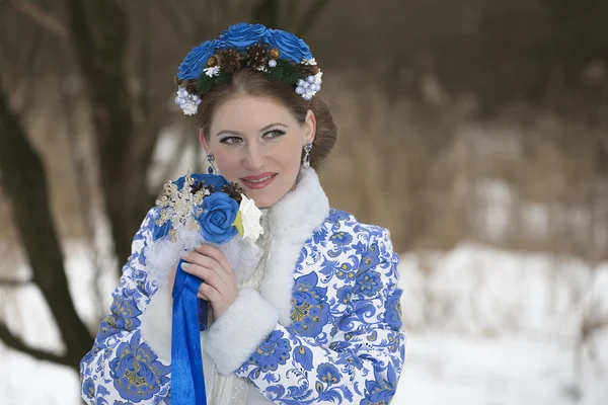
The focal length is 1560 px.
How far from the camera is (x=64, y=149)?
35.1ft

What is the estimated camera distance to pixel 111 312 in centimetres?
311

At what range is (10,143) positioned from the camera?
4.68 metres

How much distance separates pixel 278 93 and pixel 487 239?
23.7ft

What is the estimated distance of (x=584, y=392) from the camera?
775 centimetres

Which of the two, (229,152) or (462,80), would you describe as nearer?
(229,152)

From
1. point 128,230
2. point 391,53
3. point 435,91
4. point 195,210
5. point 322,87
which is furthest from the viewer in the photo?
point 391,53

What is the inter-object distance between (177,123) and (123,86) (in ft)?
5.78

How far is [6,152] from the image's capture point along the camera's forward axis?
15.3 feet

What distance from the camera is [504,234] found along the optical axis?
10.1 m

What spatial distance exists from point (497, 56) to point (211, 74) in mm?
11812

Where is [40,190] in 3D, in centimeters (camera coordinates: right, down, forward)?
(-82, -4, 486)

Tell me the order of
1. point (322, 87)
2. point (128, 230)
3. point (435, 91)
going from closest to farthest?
point (322, 87)
point (128, 230)
point (435, 91)

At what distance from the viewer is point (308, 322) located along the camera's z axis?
2.94 meters

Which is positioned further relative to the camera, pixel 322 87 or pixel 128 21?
pixel 128 21

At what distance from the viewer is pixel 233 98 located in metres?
2.94

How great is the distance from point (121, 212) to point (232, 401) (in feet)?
7.82

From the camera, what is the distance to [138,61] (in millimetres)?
6012

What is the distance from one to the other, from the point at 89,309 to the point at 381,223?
6.56ft

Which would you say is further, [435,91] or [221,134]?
[435,91]

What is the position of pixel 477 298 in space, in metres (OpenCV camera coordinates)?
(1.04, 0.57, 9.33)

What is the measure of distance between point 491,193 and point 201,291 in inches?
307

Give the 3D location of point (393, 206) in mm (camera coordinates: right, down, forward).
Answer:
(550, 22, 9539)
